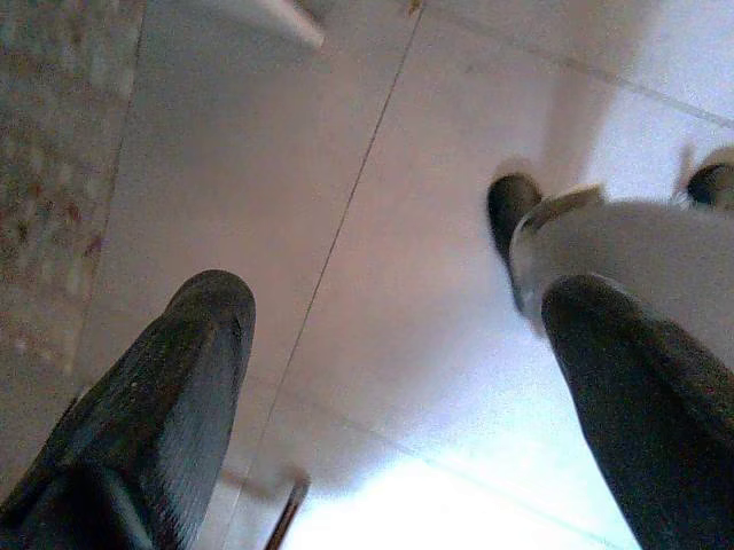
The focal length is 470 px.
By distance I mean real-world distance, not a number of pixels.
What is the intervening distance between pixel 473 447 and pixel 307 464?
0.274 metres

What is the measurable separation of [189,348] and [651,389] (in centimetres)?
6.8

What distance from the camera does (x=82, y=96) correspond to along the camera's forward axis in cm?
74.4

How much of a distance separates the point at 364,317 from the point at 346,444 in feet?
0.715

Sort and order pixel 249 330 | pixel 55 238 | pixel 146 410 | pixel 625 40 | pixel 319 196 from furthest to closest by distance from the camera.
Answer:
pixel 55 238 > pixel 319 196 > pixel 625 40 > pixel 249 330 > pixel 146 410

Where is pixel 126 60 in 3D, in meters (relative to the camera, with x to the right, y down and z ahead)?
(-0.369, -0.319, 0.704)

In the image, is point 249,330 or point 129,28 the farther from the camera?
point 129,28

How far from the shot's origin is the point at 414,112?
2.022 feet

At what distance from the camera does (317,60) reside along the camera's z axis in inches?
24.89

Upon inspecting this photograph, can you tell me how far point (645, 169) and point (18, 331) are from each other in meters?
1.092

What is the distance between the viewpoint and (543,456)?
2.235 ft

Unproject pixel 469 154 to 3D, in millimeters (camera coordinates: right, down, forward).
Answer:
(127, -153, 608)

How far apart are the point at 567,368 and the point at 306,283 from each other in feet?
2.050

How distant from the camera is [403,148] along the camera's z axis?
63.0 centimetres

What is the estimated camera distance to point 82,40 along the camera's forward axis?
2.361ft

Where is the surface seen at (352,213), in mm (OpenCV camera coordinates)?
(-27, -83, 666)

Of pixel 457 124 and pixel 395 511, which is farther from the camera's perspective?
pixel 395 511

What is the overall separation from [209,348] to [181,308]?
0.014 meters

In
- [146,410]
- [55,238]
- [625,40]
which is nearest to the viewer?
[146,410]

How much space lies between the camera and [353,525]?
78.3 centimetres

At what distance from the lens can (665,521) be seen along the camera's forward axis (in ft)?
0.217

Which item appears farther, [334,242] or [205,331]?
[334,242]

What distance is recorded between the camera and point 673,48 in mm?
531
